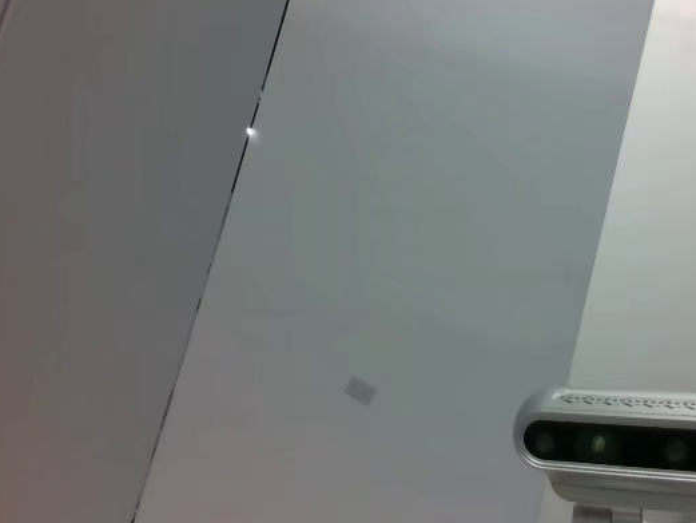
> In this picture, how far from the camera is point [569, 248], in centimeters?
84 centimeters
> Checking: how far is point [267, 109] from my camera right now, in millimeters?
924 millimeters
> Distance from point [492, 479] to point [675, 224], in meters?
1.66 meters
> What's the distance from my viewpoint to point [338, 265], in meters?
0.88 meters
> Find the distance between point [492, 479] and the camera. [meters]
0.81 meters
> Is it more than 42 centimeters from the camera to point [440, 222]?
yes
